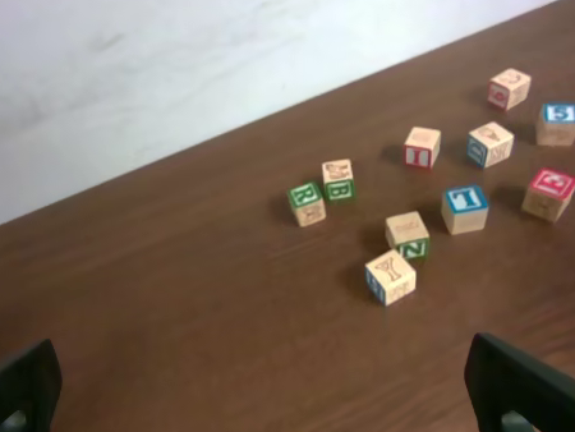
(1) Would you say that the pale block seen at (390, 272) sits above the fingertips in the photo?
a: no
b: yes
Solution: b
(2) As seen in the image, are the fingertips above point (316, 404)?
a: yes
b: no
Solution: a
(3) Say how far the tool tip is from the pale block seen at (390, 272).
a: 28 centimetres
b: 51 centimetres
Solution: a
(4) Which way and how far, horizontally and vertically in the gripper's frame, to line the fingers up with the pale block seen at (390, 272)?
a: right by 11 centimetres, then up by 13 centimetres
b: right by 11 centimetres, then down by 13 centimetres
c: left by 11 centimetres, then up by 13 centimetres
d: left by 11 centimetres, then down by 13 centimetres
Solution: b
